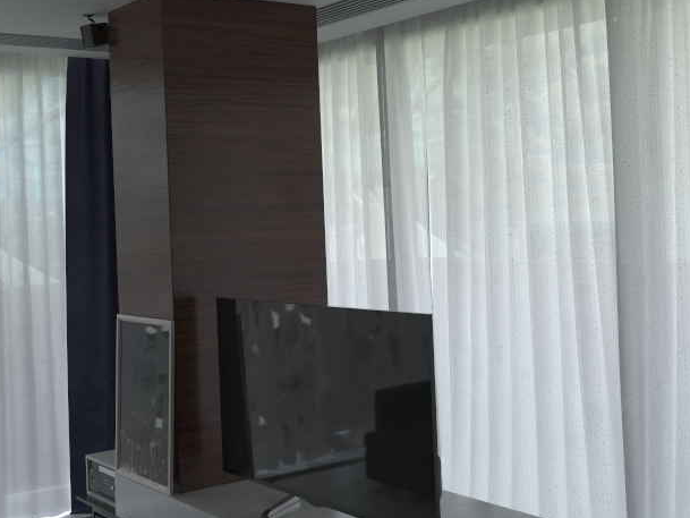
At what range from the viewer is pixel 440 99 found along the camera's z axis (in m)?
4.91

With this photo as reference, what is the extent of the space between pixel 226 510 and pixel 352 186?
2.17 m

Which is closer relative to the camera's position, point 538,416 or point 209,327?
point 209,327

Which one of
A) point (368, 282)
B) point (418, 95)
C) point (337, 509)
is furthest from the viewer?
point (368, 282)

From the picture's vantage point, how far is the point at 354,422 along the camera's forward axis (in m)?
3.40

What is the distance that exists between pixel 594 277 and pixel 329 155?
1.84 metres

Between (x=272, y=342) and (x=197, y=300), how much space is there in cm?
50

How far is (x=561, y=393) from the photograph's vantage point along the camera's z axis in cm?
449

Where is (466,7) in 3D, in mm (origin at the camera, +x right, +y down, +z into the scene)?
(568, -1184, 4723)

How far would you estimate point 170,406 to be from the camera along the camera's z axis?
401 cm

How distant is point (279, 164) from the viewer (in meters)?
4.35

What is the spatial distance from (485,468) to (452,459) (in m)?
0.17

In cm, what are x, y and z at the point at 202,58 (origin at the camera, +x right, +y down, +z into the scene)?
(-59, -83, 410)

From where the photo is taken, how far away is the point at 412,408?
10.4 ft

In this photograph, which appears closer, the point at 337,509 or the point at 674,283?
the point at 337,509

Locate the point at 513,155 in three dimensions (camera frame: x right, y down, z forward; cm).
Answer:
(76, -47, 458)

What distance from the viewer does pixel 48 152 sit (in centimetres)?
544

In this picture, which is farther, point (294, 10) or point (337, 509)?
point (294, 10)

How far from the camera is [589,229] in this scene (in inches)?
169

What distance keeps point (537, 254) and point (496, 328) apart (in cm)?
43

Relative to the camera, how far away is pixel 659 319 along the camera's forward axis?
4.00 metres

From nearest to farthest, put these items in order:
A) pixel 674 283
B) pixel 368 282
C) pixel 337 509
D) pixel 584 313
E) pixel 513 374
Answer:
pixel 337 509 → pixel 674 283 → pixel 584 313 → pixel 513 374 → pixel 368 282

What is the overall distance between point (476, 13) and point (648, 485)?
2210mm
